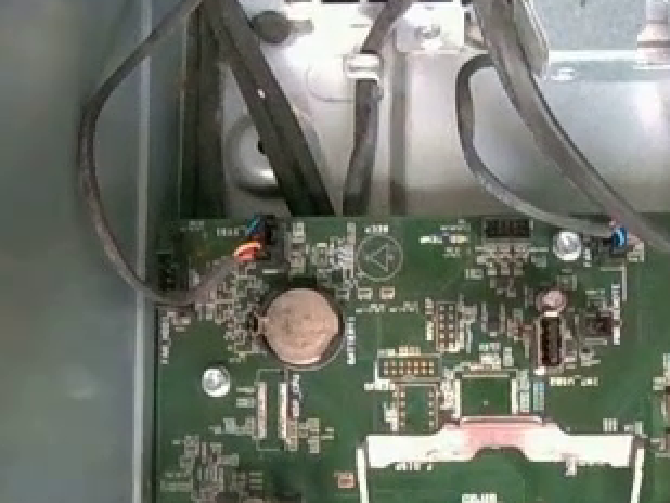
(1) How far away does the green board at (421, 365) sit from the point where this was shot in m? A rough figure will do. Reply in plain English.
Solution: The green board at (421, 365) is at a depth of 0.23 metres.
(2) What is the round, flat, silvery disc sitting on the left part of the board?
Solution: It is a coin cell battery.
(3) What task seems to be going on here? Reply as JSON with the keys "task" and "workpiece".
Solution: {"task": "working on or inspecting the inside of a computer", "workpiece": "circuit board"}
(4) distance camera the spot at pixel (519, 439)
Report lengths in m. A rough figure will do. Reply in plain English.
Solution: Seen from the camera, the spot at pixel (519, 439) lies at a depth of 0.21 metres.
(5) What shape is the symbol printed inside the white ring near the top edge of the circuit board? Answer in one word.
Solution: Triangle
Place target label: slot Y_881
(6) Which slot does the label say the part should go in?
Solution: Slot Y_881
(7) State how much farther from the camera the spot at (501, 434) is than the spot at pixel (549, 55). Report lengths in m. A rough figure will do. Reply in plain English.
Solution: The depth offset of the spot at (501, 434) relative to the spot at pixel (549, 55) is 0.06 metres.
(8) What's the range from the camera to the spot at pixel (189, 135) in m? A rough figure will do. Reply in plain English.
Solution: The spot at pixel (189, 135) has a depth from the camera of 0.26 metres.
